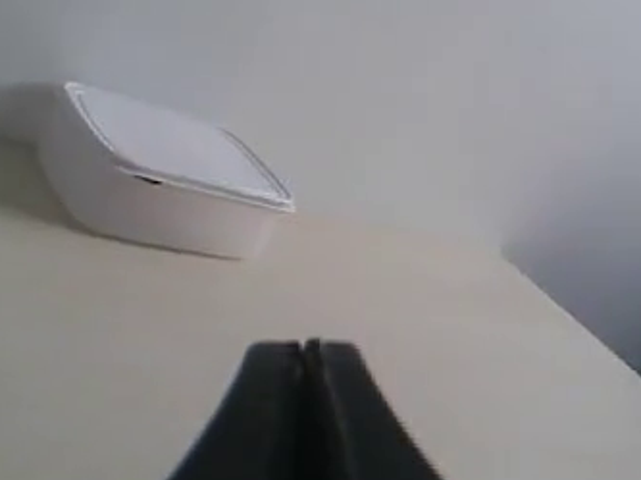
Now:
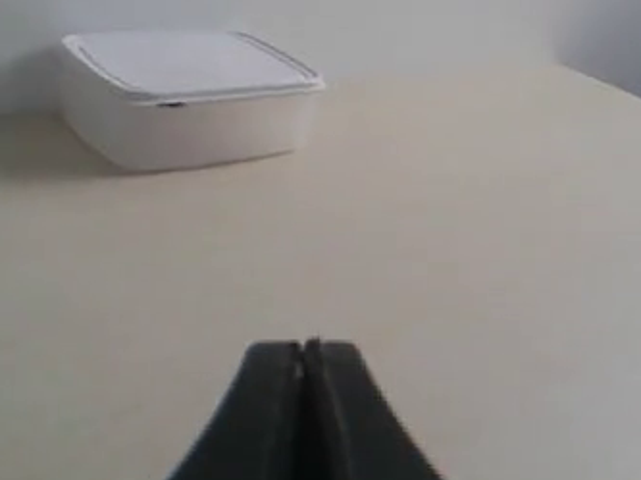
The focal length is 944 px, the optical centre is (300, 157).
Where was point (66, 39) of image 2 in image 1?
[68, 85]
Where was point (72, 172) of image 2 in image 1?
[30, 212]
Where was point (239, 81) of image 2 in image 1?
[217, 179]
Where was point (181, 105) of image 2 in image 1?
[158, 183]
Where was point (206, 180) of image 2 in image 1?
[156, 261]
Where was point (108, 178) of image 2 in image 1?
[64, 229]
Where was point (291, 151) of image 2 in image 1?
[242, 259]
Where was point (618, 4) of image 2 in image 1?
[574, 219]
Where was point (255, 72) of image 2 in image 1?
[234, 174]
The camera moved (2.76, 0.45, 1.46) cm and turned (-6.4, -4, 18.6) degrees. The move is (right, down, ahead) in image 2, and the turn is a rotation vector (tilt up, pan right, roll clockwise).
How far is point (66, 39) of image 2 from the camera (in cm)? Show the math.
Match in image 1: (68, 85)
Lens distortion: small
Corrected for the turn = (68, 85) rotated by (6.4, 4, -18.6) degrees = (106, 49)
Disparity in x = 106 - 66 = 40 px
Pixels from centre = 106 - 300 = -194 px
Depth = (focal length × move right - pixels from centre × move ahead) / disparity = (944 × 2.76 - (-194) × 1.46) / 40 = (2605.44 - (-283.24)) / 40 = 2888.68 / 40 = 72.2 cm
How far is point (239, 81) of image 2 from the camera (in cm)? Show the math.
Match in image 1: (217, 179)
Lens distortion: small
Corrected for the turn = (217, 179) rotated by (6.4, 4, -18.6) degrees = (276, 90)
Disparity in x = 276 - 239 = 37 px
Pixels from centre = 276 - 300 = -24 px
Depth = (focal length × move right - pixels from centre × move ahead) / disparity = (944 × 2.76 - (-24) × 1.46) / 37 = (2605.44 - (-35.04)) / 37 = 2640.48 / 37 = 71.4 cm
